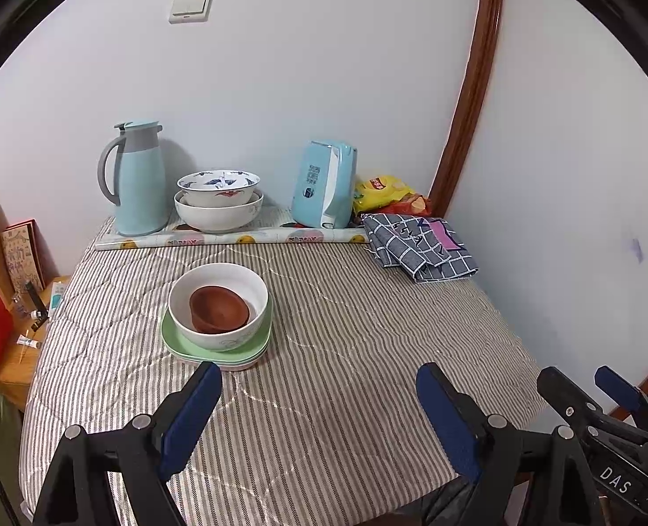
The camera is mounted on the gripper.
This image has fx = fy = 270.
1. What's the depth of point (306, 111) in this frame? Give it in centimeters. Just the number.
60.1
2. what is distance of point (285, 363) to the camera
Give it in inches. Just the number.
12.9
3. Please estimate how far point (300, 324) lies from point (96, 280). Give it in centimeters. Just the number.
37.9
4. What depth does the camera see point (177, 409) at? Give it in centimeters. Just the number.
7.1
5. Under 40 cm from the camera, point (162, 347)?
Yep
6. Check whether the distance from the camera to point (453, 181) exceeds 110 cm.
Nope
